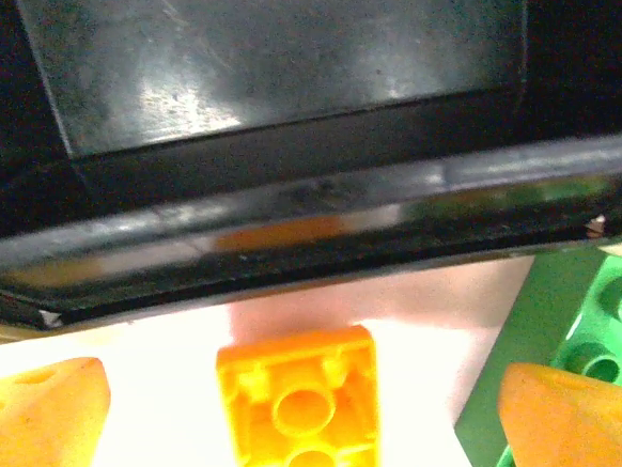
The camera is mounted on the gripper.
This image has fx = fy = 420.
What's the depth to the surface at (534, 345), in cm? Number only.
10
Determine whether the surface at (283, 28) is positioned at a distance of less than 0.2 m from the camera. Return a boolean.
True
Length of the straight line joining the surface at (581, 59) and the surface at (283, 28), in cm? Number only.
5
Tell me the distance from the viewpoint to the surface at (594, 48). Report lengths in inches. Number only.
3
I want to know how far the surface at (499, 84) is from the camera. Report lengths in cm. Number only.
9
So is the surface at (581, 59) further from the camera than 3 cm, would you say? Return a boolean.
True
